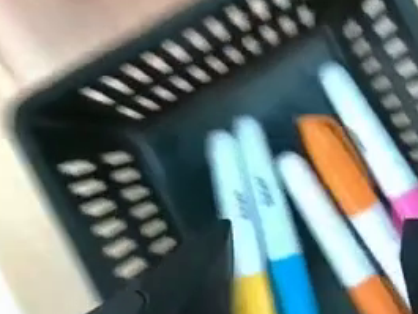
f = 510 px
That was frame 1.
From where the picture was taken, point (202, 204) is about 190 millimetres away.
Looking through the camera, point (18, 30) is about 203 millimetres away.
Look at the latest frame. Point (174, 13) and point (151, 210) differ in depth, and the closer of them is point (174, 13).
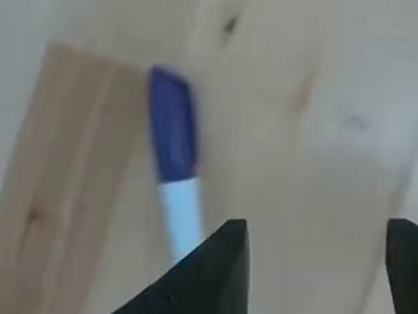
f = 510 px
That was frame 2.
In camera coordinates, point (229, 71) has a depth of 176 millimetres.
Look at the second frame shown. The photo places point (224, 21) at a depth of 175 millimetres.
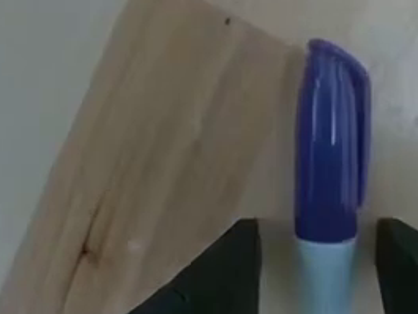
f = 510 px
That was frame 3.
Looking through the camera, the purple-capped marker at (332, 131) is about 90 millimetres away.
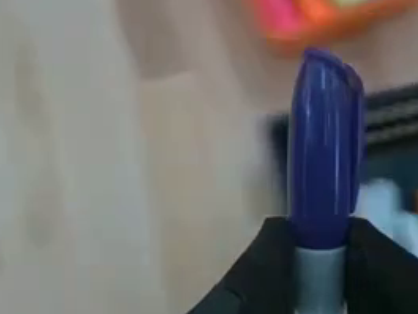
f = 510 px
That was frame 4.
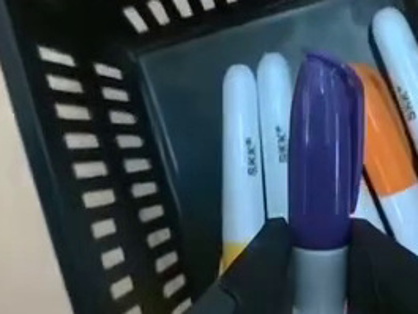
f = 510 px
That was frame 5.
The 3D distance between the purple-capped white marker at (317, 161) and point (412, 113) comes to 58 millimetres.
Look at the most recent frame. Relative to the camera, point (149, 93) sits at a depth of 157 millimetres.
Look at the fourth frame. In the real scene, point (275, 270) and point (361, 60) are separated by 207 millimetres, point to point.
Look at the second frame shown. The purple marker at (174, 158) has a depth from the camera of 167 millimetres.
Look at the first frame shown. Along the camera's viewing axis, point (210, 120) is 188 millimetres out.
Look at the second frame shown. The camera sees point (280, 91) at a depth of 175 millimetres.
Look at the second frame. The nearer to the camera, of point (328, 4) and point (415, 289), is point (415, 289).
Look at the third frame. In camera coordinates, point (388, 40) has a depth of 95 millimetres.
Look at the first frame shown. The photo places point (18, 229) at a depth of 206 millimetres.
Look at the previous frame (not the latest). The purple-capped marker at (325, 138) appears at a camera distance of 92 millimetres.
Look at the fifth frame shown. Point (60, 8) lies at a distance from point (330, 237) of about 83 millimetres.
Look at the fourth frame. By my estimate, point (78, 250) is 254 millimetres from the camera.
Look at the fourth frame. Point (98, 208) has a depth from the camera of 257 millimetres.
